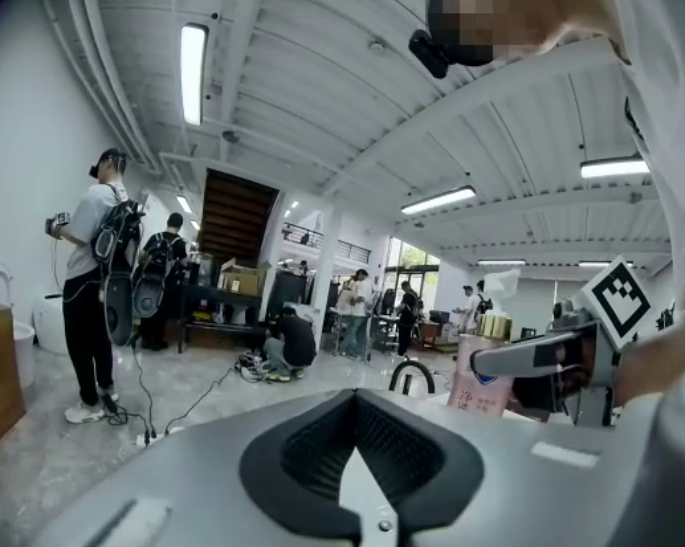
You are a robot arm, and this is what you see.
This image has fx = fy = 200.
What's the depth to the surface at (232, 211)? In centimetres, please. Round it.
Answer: 386 cm
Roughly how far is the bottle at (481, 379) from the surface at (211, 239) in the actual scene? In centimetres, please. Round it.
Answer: 522 cm
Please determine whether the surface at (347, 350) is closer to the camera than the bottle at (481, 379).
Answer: No
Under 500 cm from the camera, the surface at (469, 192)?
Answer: Yes
